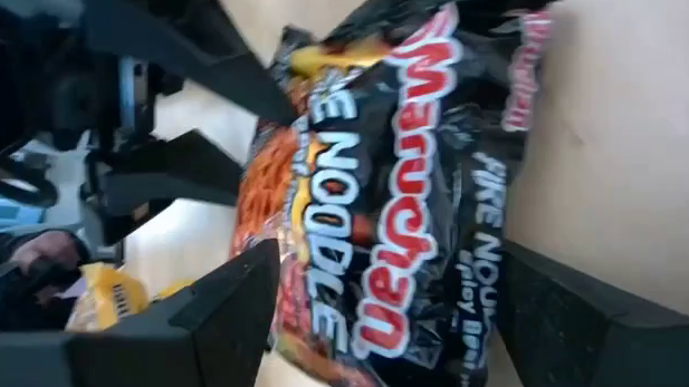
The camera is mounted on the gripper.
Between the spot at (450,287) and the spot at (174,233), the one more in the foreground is the spot at (450,287).
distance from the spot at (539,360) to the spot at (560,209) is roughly 1.5 inches
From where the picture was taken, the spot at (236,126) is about 8.9 inches away.
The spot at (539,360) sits 3.1 inches from the camera.
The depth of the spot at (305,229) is 4.2 inches.
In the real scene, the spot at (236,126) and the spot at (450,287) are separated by 7.0 inches, point to point.
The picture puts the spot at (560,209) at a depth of 3.7 inches.
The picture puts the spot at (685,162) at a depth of 3.1 inches.
